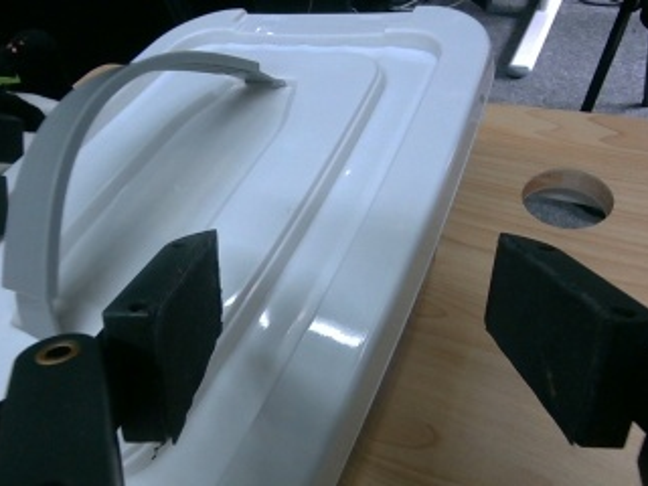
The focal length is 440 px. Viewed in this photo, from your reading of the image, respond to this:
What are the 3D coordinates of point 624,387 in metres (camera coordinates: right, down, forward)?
(0.049, 0.024, 0.073)

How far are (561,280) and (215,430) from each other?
0.075 metres

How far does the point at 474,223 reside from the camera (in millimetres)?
275

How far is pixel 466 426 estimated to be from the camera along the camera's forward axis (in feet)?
0.674

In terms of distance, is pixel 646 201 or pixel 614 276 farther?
pixel 646 201

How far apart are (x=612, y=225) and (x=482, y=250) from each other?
0.072m

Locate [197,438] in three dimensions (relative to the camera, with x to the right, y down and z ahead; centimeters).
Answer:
(-2.7, 4.1, 9.1)

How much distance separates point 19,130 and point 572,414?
256 mm

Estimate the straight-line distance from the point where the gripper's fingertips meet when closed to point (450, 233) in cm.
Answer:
17.8

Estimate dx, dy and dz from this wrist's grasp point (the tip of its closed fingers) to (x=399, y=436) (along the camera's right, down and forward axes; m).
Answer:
(0.030, 0.085, 0.096)

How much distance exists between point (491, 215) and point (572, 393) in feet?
0.697

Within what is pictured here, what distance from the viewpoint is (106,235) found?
0.165 m

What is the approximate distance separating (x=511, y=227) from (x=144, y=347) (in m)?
0.249

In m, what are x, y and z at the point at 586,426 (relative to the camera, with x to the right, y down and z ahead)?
(0.044, 0.031, 0.075)

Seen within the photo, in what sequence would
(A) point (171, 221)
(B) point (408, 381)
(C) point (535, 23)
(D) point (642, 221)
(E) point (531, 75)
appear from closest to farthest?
(A) point (171, 221) → (B) point (408, 381) → (D) point (642, 221) → (E) point (531, 75) → (C) point (535, 23)

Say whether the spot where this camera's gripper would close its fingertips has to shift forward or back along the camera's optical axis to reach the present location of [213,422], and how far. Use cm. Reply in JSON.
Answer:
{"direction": "back", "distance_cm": 2.0}

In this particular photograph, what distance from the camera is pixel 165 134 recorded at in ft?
0.622

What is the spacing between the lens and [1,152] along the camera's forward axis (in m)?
0.217

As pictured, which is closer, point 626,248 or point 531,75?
point 626,248

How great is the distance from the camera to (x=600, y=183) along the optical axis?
0.276 meters

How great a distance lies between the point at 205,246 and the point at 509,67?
149.2cm

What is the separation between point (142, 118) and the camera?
0.641ft

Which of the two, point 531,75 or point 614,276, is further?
point 531,75

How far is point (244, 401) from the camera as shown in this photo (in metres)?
0.093

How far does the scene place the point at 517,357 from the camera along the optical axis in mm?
95

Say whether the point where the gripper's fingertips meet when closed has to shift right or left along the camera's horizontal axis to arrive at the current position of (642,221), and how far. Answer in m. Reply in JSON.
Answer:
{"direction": "right", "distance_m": 0.174}

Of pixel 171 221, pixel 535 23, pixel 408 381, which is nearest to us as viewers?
pixel 171 221
